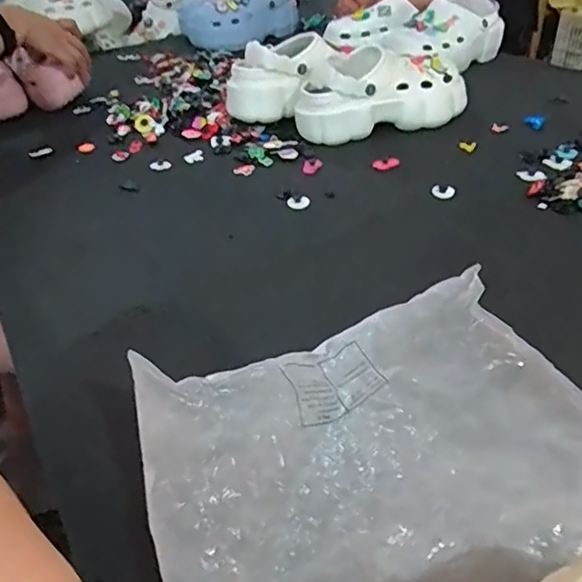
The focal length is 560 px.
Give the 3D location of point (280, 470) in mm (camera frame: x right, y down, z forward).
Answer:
(-7, 122, 384)

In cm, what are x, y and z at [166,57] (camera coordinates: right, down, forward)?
(-26.2, -49.2, 118.6)

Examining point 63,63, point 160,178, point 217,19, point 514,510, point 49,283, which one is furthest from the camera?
point 217,19

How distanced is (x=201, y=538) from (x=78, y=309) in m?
0.29

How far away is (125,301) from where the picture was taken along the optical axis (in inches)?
21.68

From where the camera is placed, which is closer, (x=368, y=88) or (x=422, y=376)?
(x=422, y=376)

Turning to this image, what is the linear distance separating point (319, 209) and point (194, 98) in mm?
432

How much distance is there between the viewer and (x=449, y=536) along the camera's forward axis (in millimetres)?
331

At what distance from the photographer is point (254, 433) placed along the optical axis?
0.39m

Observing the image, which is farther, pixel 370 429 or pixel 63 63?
pixel 63 63

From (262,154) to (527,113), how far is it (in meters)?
0.40

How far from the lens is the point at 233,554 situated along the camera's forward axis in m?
0.34

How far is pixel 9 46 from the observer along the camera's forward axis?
87.6 cm

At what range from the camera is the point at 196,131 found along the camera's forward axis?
2.806 feet

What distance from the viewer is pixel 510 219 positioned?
617 millimetres

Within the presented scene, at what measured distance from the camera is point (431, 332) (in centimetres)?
44.4

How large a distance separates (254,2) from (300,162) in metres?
0.63

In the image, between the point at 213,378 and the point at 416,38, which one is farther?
the point at 416,38

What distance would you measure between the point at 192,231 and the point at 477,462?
1.323 feet

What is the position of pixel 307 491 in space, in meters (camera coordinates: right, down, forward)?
(0.011, 0.132, 0.370)

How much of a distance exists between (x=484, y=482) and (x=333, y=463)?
0.10 metres

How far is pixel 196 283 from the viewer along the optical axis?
0.57 m

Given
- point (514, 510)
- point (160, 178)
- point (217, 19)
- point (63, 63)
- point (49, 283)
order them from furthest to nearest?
point (217, 19), point (63, 63), point (160, 178), point (49, 283), point (514, 510)
